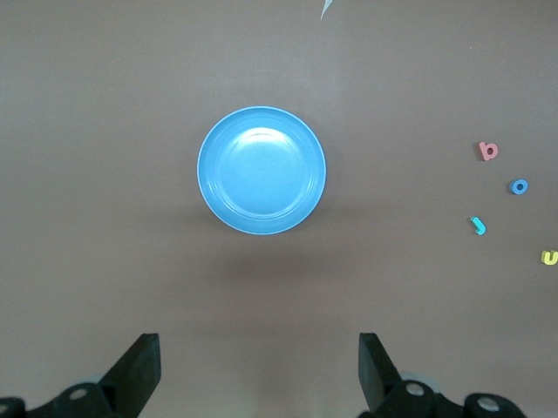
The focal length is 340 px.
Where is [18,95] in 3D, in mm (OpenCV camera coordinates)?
(-402, -180, 513)

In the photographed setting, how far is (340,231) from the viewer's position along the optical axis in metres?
0.567

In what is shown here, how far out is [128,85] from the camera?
1.684 feet

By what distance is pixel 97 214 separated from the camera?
21.79 inches

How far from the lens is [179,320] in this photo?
0.596m

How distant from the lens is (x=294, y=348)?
611 mm

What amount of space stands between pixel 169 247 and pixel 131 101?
240 millimetres

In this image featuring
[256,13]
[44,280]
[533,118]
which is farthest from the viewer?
[44,280]

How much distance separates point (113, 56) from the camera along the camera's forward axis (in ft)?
1.653

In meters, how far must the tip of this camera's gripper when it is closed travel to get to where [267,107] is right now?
0.400

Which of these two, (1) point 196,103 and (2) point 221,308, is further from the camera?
(2) point 221,308

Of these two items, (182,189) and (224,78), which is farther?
(182,189)

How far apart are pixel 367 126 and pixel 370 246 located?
0.197 m

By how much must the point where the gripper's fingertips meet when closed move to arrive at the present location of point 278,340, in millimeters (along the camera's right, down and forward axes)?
(5, 167, 443)

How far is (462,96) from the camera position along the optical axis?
0.526 metres

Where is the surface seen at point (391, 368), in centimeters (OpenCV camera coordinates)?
(3.9, 5.5, 11.7)

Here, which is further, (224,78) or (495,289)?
(495,289)

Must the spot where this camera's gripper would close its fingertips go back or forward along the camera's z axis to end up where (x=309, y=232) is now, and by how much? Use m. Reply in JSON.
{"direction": "forward", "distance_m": 0.402}

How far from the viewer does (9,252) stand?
564 mm

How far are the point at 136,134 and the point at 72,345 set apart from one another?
1.304ft

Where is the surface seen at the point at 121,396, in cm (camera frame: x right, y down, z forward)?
(-5.5, 6.4, 11.6)

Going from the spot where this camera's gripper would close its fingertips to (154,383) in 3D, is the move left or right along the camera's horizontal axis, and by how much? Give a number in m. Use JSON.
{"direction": "left", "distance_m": 0.044}

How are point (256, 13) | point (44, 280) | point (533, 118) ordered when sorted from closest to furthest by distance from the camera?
point (256, 13), point (533, 118), point (44, 280)

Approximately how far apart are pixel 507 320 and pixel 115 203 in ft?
2.353

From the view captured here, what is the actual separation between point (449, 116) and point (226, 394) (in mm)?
626

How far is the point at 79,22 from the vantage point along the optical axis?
494 mm

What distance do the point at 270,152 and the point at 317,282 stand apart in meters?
0.236
